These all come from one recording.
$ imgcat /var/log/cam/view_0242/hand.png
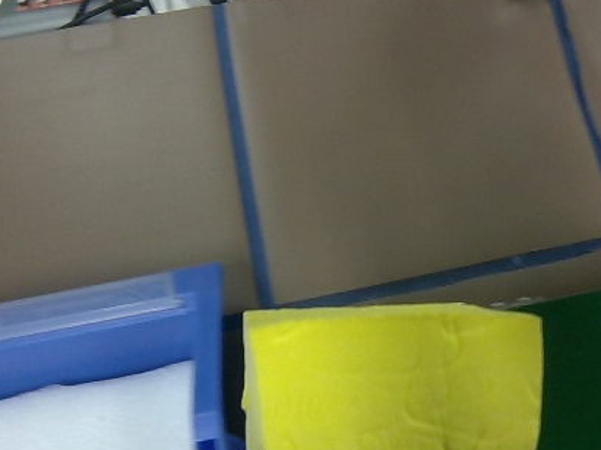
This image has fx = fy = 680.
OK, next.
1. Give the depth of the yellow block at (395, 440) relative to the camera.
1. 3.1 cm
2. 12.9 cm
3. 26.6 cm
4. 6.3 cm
2.
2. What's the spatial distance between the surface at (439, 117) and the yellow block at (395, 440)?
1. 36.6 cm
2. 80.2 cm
1.
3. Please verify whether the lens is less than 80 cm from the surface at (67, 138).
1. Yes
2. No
1.
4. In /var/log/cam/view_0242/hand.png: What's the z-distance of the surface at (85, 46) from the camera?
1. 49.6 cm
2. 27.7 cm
1.
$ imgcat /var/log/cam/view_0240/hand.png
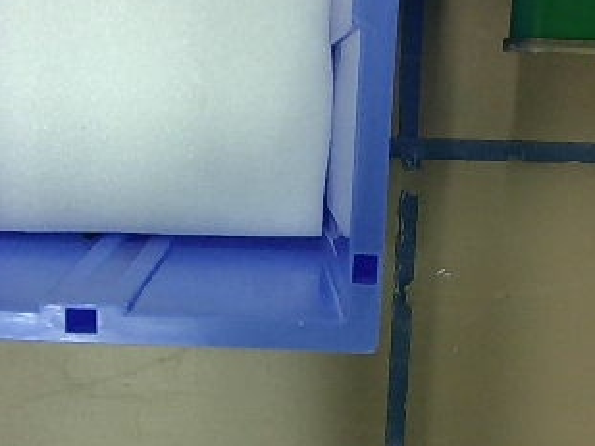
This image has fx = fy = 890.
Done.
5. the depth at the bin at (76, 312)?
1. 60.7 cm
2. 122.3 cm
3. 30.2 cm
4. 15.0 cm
3.
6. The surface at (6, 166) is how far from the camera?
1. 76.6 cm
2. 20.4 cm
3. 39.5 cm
3.
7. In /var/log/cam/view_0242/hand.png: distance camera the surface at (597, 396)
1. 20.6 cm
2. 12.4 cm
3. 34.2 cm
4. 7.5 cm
3.
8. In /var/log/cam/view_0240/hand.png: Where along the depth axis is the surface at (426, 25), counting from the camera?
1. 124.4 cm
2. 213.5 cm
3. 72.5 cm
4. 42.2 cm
4.
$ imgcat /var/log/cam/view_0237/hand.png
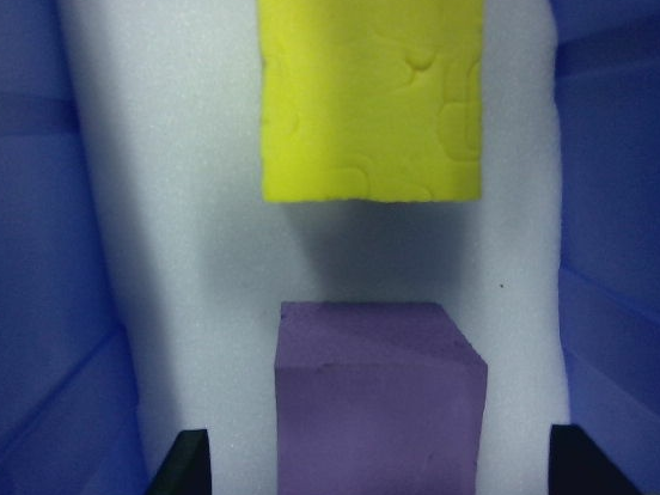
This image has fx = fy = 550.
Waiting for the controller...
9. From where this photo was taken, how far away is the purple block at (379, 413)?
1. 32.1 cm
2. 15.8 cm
2.
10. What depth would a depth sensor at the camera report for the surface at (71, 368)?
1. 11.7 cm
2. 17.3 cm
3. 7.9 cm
2.
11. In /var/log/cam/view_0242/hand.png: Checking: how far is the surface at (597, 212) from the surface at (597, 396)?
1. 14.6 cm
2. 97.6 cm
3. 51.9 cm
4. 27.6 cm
1.
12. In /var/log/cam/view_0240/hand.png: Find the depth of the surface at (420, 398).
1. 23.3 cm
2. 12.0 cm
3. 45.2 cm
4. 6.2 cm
3.
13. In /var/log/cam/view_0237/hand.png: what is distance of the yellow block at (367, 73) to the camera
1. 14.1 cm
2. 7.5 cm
1.
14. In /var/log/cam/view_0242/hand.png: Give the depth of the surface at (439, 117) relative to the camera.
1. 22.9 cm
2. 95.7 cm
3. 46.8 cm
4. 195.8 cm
3.
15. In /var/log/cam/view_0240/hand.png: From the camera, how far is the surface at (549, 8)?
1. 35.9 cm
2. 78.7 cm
1.
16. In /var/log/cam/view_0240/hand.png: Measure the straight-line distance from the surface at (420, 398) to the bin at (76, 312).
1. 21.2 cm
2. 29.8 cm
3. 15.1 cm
1.
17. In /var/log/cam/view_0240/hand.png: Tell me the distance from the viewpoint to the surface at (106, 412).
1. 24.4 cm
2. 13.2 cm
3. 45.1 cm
3.
